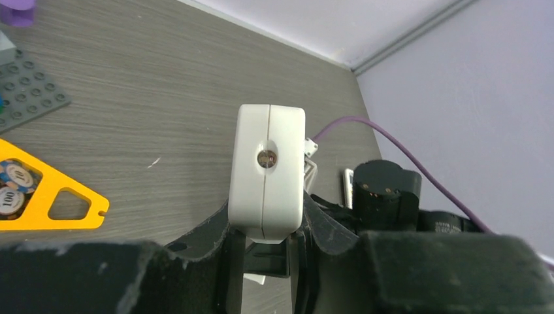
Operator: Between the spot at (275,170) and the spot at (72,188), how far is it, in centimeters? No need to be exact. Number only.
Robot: 33
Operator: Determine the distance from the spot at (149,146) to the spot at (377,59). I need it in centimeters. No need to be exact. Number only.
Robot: 78
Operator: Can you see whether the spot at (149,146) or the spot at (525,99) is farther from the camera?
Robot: spot at (525,99)
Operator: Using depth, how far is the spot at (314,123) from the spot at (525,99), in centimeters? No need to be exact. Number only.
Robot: 49
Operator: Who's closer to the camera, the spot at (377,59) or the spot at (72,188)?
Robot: spot at (72,188)
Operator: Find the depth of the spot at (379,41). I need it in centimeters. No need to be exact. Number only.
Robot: 86
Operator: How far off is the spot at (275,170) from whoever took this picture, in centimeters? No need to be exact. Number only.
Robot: 8
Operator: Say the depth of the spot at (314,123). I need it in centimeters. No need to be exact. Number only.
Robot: 69
